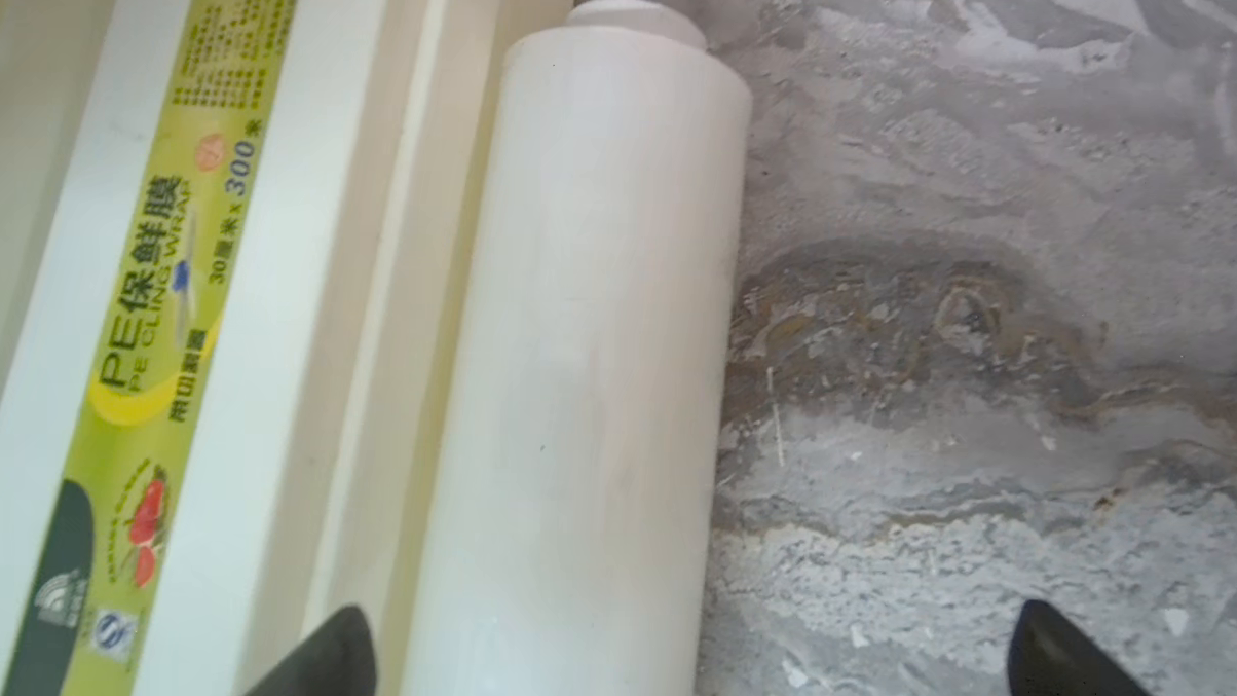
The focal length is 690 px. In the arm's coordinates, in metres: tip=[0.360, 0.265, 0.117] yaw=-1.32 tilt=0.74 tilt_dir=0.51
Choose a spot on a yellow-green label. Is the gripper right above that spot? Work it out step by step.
Yellow-green label: at (83, 631)
Going straight down, the gripper lands at: (785, 543)
Error right in the image ≈ -0.130 m
Error up in the image ≈ -0.010 m
Image right, in the arm's axes = (cos(yaw), sin(yaw)) = (cos(-1.32), sin(-1.32)) = (0.248, -0.969)
Image up, in the arm's axes = (-sin(yaw), cos(yaw)) = (0.969, 0.248)
Move = error right × image right + error up × image up = -0.130 × (0.248, -0.969) + (-0.010) × (0.969, 0.248) = (-0.042, 0.123) m
Target = tip + move = (0.360, 0.265) + (-0.042, 0.123) = (0.318, 0.388) m
Length of the move = √((-0.042)² + 0.123²) = 0.130 m
Lined up (within 0.02 m)? 0.130 ≥ 0.02, so no
